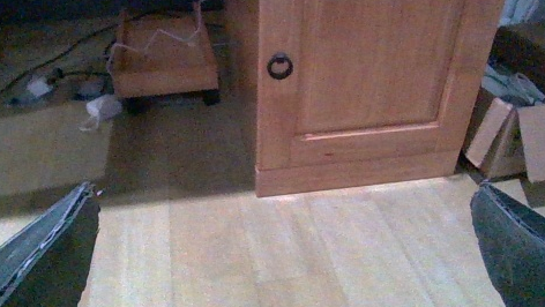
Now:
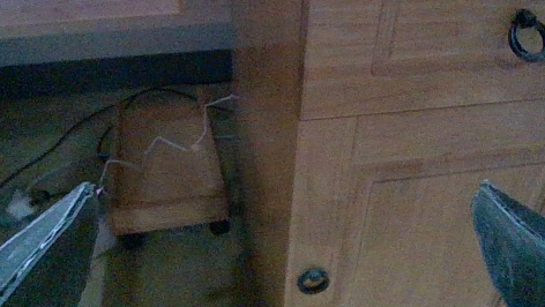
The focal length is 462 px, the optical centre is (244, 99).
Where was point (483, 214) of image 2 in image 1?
on the gripper
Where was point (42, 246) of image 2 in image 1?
on the gripper
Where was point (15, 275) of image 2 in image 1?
on the gripper
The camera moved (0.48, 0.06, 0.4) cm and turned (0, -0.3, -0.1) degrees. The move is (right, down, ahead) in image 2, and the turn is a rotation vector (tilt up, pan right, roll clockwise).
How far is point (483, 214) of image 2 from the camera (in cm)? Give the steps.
In image 1: it moves with the camera, so can't triangulate
Depth by eye ≈ 9.8 cm
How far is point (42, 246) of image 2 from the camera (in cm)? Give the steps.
In image 1: it moves with the camera, so can't triangulate
Depth by eye ≈ 7.8 cm
